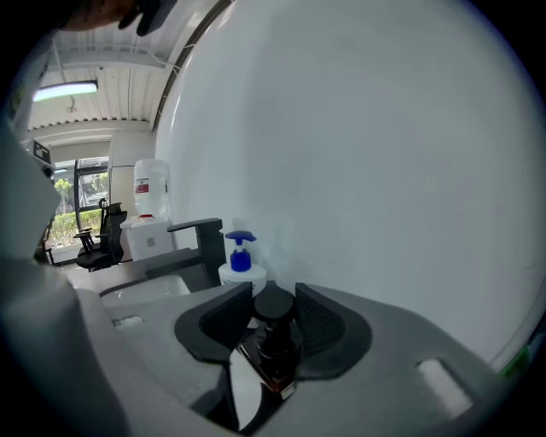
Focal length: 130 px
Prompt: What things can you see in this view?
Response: A gripper, a dark bottle-like object, a white bottle with a blue pump, a large water jug, a black office chair, windows and a ceiling light.

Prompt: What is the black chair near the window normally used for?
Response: Sitting on

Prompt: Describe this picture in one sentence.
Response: A gripper with dark jaws is over a dark bottle-like object with a black top, beside a white wall, with an office chair and windows in the background.

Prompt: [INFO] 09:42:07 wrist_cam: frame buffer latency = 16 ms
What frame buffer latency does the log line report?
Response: 16 ms

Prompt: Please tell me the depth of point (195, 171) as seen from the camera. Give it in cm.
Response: 41.1 cm.

